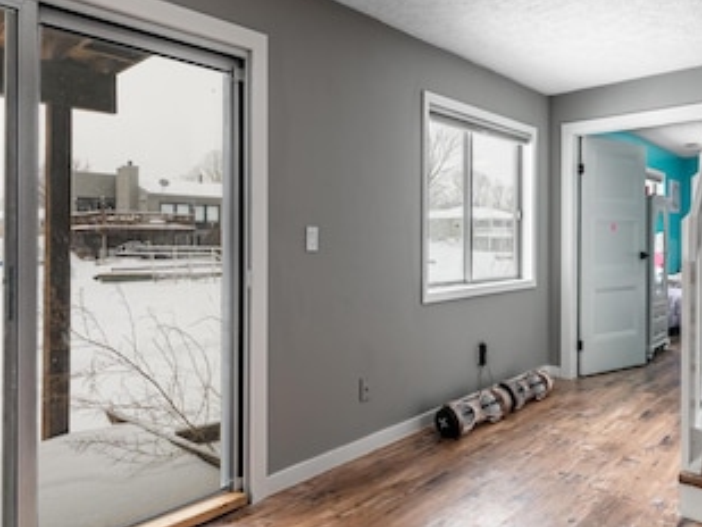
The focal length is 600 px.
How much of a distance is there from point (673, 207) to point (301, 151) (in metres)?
6.58

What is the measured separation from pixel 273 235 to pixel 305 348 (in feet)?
1.94

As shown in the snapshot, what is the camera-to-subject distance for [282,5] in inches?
112

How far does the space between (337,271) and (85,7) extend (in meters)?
1.62

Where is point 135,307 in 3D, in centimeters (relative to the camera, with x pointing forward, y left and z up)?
(231, 85, -17)

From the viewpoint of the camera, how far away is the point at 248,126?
2.65m

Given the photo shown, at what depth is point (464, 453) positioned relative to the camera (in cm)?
329

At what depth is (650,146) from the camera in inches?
297

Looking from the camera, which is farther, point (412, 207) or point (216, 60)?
point (412, 207)

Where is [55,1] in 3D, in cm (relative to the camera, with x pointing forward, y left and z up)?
(205, 102, 90)

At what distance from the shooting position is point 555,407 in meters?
4.16

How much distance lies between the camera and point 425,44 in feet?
12.3

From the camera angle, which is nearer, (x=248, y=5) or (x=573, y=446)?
(x=248, y=5)

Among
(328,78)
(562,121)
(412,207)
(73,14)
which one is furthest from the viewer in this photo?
(562,121)

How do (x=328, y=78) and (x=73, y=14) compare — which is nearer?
(x=73, y=14)

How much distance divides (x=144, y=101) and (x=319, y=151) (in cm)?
93

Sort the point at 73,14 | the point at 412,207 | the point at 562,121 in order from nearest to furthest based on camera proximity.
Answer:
1. the point at 73,14
2. the point at 412,207
3. the point at 562,121

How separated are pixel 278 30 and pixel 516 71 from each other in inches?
87.0

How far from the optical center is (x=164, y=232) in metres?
2.40

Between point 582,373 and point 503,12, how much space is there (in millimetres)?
3038

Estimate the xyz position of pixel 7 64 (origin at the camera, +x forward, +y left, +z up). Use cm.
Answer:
(194, 113, 65)

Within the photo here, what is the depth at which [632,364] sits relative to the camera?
5.42 m

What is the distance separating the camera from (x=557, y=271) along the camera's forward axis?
16.5ft
